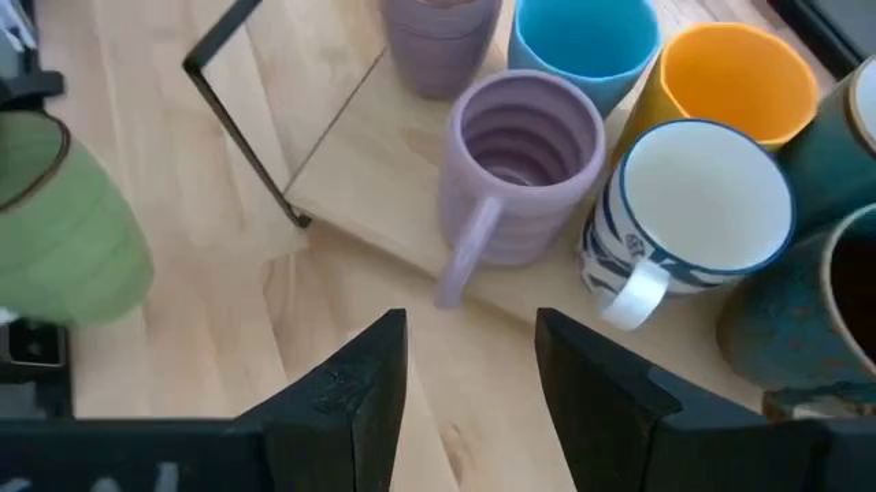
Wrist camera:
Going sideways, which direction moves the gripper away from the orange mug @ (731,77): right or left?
Left.
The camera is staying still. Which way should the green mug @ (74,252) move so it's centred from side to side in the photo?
Right.
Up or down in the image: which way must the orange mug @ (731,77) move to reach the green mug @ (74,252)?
Down.
